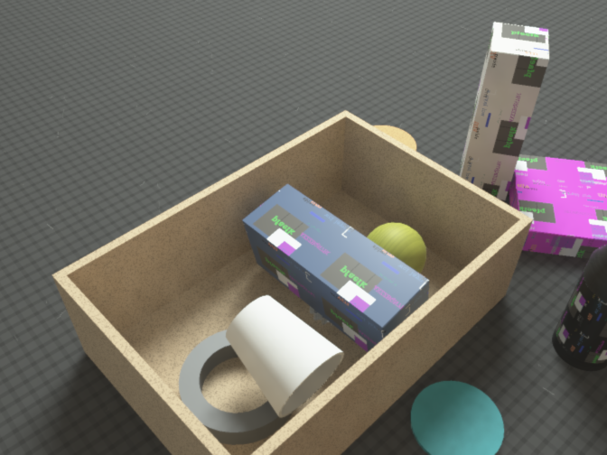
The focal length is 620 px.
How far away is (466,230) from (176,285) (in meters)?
0.324

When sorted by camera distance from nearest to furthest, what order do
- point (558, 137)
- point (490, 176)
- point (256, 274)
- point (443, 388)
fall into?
point (443, 388) → point (256, 274) → point (490, 176) → point (558, 137)

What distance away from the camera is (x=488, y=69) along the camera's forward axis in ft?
2.268

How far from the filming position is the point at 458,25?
116.1 cm

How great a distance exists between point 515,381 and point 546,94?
1.825 ft

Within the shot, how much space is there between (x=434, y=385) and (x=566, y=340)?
0.144 meters

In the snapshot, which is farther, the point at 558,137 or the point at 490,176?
the point at 558,137

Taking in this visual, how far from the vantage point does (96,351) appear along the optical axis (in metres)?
0.596

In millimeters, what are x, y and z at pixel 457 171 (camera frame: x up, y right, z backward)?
(78, 214, -859)

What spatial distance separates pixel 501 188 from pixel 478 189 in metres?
0.164

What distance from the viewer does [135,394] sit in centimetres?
55.8

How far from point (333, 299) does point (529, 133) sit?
0.493 metres

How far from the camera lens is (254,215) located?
25.92 inches

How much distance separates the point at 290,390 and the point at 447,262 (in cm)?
29.8

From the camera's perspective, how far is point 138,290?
25.38 inches

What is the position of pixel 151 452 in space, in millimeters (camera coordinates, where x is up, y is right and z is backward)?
(-205, -138, -573)

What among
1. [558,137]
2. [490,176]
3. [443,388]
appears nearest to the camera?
[443,388]

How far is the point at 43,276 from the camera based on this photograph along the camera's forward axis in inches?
28.39

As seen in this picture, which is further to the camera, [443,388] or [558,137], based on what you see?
[558,137]

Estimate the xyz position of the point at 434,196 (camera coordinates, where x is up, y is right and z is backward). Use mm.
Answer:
(35, 147, -696)

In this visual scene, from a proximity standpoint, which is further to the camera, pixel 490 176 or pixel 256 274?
pixel 490 176

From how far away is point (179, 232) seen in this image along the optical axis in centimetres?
64.2

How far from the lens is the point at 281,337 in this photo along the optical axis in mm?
539
